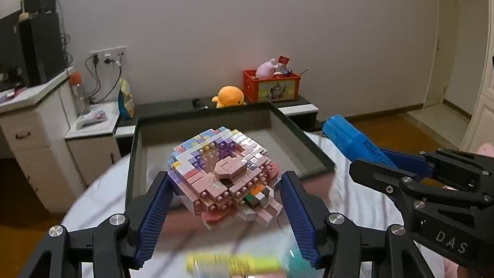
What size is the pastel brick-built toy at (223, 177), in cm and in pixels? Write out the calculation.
Actual span: about 5.3 cm
Endpoints: (172, 181), (279, 173)
Span in the image = sqrt((279 - 172)^2 + (181 - 173)^2) = 107 px
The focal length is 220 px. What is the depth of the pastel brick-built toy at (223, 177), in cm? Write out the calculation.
Distance from the camera = focal length * actual span / span in the image = 220 * 5.3 / 107 = 10.9 cm
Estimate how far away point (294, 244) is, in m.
0.231
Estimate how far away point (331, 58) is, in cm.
159.5
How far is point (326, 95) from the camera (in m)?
1.739
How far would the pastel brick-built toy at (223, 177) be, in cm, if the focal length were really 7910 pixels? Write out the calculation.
Distance from the camera = focal length * actual span / span in the image = 7910 * 5.3 / 107 = 391.8 cm
